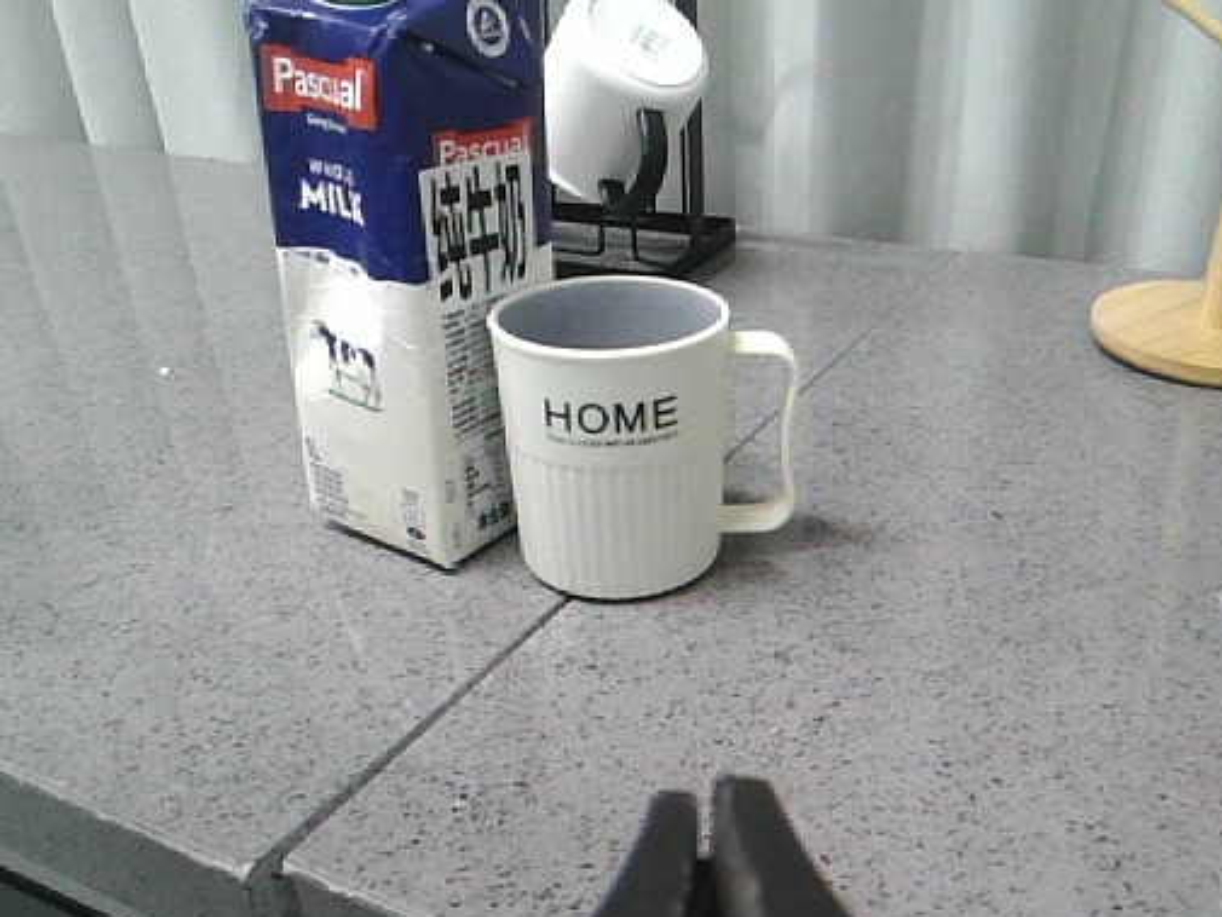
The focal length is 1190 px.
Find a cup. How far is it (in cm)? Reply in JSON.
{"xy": [623, 436], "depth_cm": 39.0}
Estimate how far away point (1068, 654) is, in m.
0.395
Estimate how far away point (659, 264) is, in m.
0.766
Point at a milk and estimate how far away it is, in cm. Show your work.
Position in the image: (400, 303)
Endpoints: (282, 286), (550, 278)
Span in pixels = sqrt((550 - 282)**2 + (286 - 278)**2) = 268 px
Physical span ~ 9.3 cm
Depth = focal length * physical span / span in pixels = 1190 * 9.3 / 268 = 41.3 cm
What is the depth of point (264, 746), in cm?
36.3
